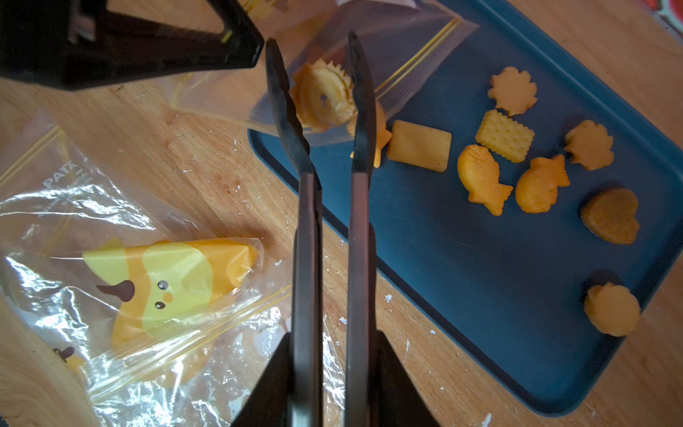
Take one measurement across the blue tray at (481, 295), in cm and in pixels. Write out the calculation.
Real span: about 27.2 cm
Edge pixels: (419, 309), (607, 86)
Span in the image = sqrt((607 - 419)^2 + (309 - 86)^2) = 292 px
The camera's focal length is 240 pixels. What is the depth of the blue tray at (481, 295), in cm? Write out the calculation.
Distance from the camera = focal length * real span / span in the image = 240 * 27.2 / 292 = 22.4 cm
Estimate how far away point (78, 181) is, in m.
0.178
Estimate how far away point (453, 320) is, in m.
0.223
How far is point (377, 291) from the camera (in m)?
0.227
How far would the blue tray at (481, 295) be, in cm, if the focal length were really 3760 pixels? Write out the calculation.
Distance from the camera = focal length * real span / span in the image = 3760 * 27.2 / 292 = 350.2 cm
